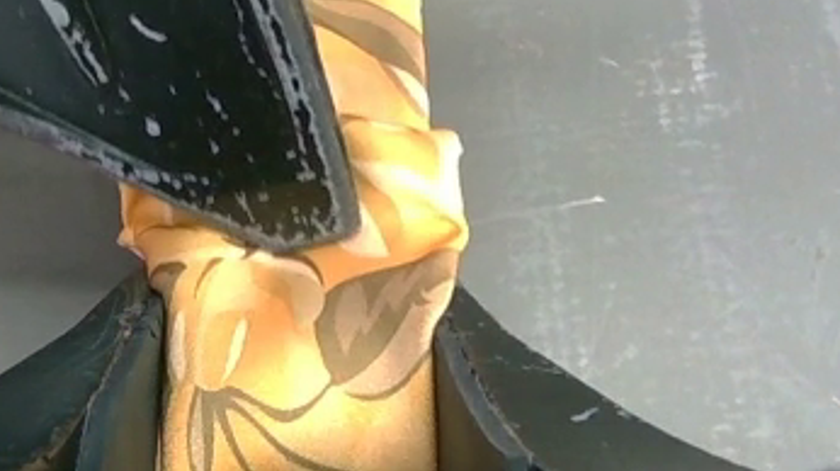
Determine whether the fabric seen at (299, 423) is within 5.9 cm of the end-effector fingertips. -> yes
